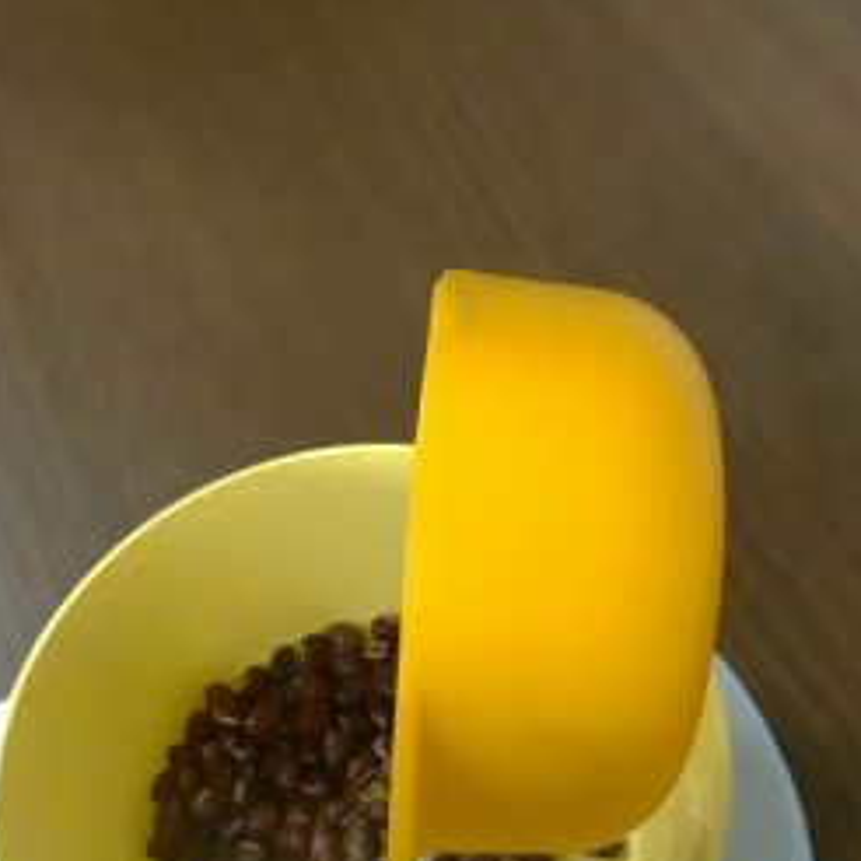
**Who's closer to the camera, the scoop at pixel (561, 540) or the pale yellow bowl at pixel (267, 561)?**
It looks like the scoop is nearer.

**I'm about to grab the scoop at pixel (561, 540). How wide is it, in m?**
0.030 meters, roughly.

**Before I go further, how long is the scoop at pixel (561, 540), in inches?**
My estimate is 2.4 inches.

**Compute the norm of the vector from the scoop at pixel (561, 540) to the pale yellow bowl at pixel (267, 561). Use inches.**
The distance is about 5.0 inches.

